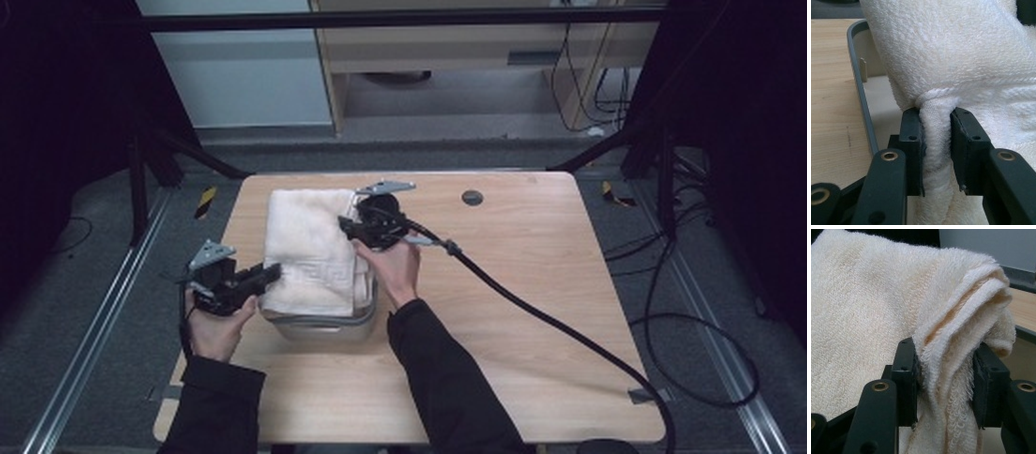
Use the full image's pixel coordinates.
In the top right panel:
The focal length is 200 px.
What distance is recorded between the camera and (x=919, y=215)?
93mm

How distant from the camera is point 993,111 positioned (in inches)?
4.91

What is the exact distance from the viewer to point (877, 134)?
247mm

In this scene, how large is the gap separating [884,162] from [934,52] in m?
0.058

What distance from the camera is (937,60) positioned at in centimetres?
9.8

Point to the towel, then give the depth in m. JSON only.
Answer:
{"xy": [979, 70], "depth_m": 0.110}

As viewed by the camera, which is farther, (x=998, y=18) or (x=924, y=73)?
(x=998, y=18)

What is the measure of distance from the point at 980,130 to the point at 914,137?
0.027 metres

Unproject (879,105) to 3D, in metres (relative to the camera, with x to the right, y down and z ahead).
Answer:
(-0.061, -0.010, 0.276)

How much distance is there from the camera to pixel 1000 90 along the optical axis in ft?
0.404

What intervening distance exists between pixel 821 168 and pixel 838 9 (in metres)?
1.675

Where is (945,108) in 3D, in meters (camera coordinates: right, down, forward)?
(0.011, -0.002, 0.099)

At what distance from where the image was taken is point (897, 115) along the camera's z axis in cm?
27.2

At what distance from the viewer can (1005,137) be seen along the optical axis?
0.418 feet

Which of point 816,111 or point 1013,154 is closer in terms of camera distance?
point 1013,154

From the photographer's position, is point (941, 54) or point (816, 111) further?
point (816, 111)

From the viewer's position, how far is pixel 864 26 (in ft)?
0.810
